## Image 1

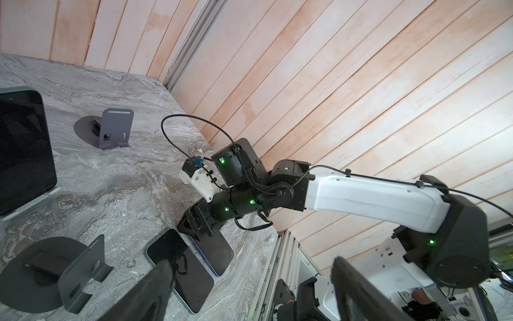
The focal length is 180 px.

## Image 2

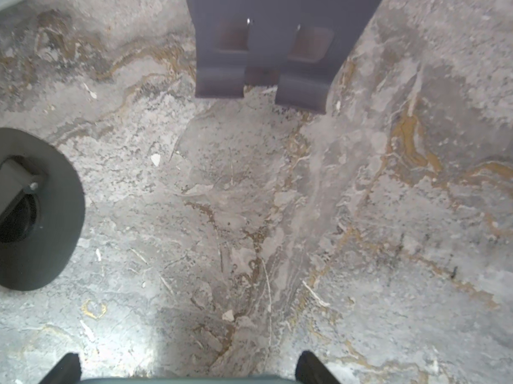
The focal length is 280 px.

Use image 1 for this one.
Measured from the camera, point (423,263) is 27.6 cm away.
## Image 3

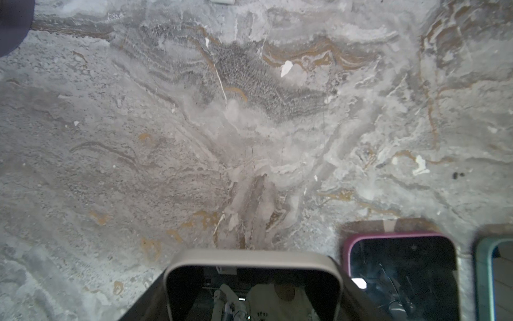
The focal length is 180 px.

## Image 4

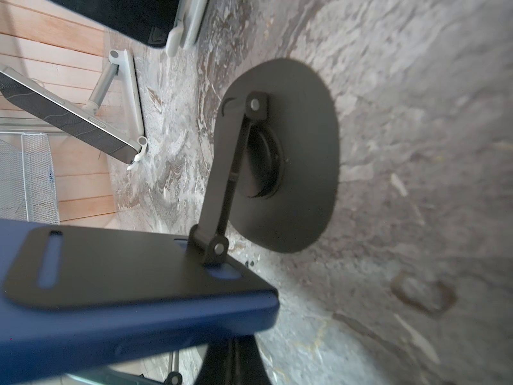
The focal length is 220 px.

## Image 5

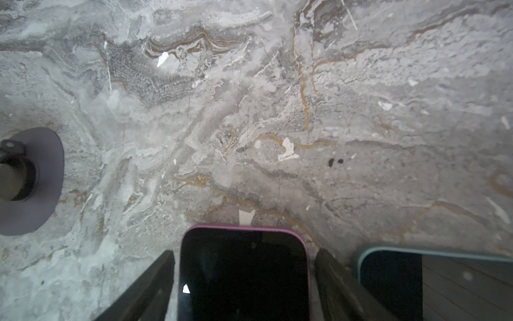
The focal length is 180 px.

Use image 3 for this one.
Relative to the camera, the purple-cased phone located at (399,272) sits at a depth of 11.8 cm.
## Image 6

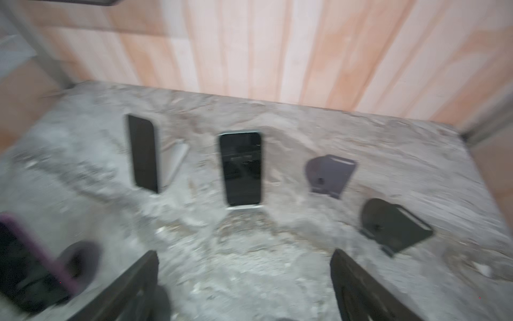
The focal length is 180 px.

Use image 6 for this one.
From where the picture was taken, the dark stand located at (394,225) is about 27.6 cm away.
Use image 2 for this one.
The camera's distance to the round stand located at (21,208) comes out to 12.8 cm.
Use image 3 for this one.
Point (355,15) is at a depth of 13.7 cm.
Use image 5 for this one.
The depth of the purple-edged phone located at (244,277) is 9.6 cm.
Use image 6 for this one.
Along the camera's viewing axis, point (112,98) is 55.1 cm out.
